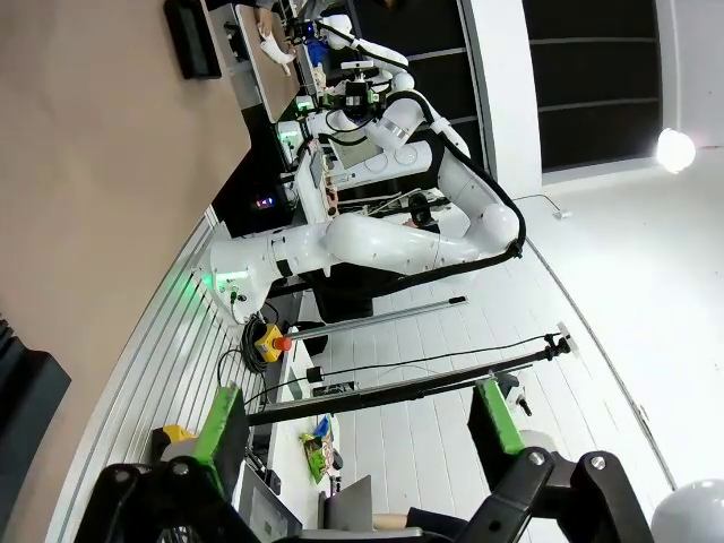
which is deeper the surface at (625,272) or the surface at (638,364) surface at (625,272)
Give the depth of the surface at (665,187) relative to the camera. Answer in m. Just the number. 4.12
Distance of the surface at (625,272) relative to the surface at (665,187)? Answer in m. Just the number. 2.10
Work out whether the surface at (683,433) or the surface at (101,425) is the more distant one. surface at (683,433)
